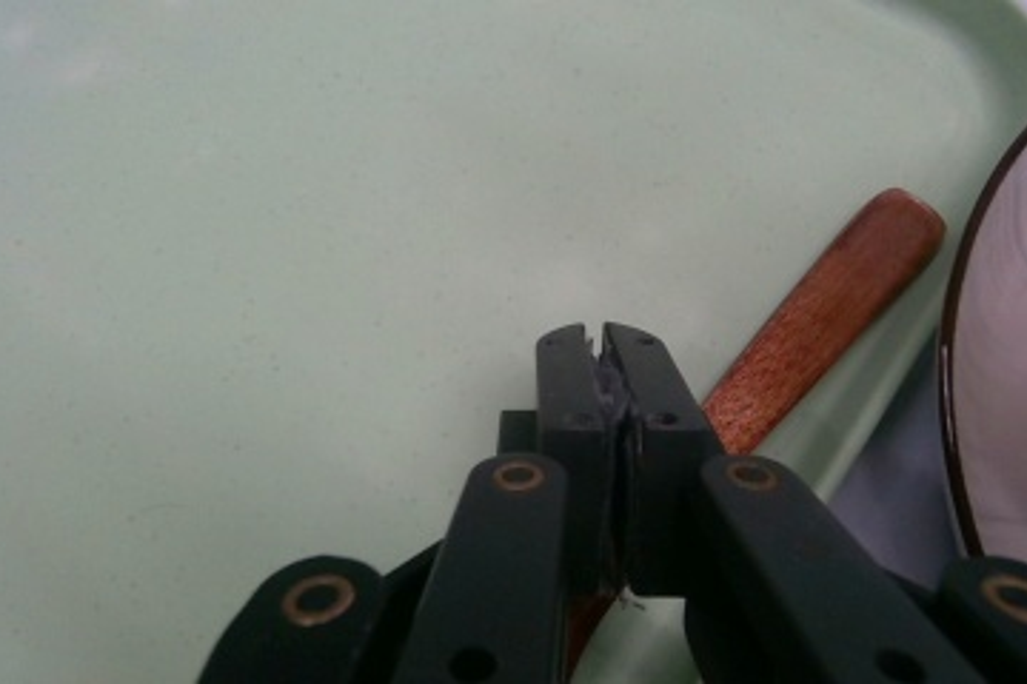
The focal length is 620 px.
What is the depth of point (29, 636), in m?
0.11
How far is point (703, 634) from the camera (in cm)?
7.0
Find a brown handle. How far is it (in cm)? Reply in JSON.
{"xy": [877, 257], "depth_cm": 12.3}
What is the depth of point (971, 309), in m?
0.09
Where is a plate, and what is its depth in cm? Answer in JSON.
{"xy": [286, 200], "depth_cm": 14.3}
